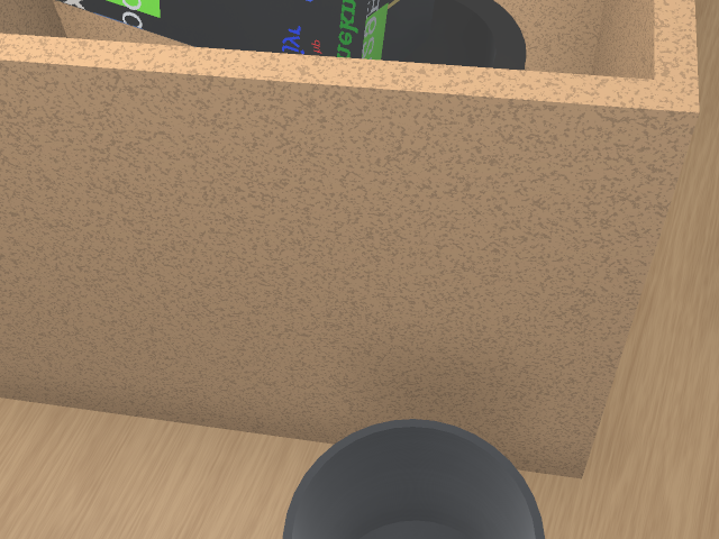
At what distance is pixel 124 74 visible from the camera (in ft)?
0.826

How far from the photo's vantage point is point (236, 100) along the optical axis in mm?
252

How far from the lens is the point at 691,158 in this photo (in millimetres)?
507

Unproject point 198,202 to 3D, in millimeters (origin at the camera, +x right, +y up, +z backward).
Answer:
(-50, 21, -293)

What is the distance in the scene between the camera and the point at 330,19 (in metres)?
0.310

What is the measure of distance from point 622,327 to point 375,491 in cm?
11.8

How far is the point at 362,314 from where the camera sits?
1.080ft

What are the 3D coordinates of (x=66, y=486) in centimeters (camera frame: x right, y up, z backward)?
(-13.1, -9.7, -41.9)

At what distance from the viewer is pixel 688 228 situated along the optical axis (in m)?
0.480

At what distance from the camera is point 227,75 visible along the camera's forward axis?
0.246 meters

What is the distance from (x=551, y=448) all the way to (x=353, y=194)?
16.8 centimetres

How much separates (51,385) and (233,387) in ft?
0.303

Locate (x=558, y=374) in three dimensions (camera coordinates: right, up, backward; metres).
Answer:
(0.072, -0.038, -0.339)

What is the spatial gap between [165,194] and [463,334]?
0.113 meters

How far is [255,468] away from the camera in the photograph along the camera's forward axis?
1.372 ft

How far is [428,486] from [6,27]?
0.962ft

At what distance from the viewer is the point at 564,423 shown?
36.8 centimetres

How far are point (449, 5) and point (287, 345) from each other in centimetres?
15.5
